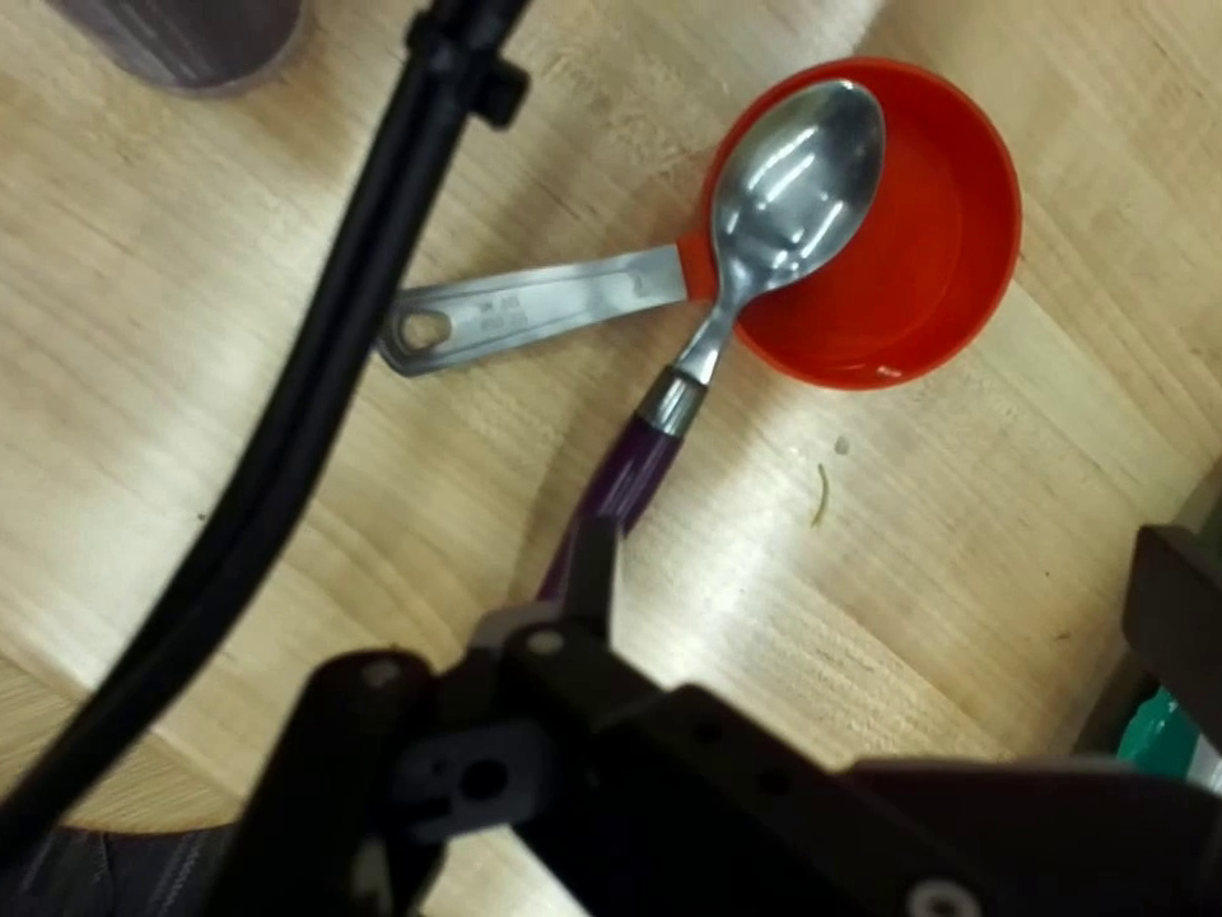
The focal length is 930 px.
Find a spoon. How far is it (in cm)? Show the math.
Location: (798, 176)
Edge pixels: (565, 534), (863, 88)
Size in the image = √((863 − 565)² + (534 − 88)²) = 536 px
Actual size ≈ 11.9 cm
Distance from the camera = focal length × actual size ÷ size in the image = 930 × 11.9 ÷ 536 = 20.6 cm
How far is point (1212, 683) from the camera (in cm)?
13.7
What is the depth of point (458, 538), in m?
0.238
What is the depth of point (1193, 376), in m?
0.291
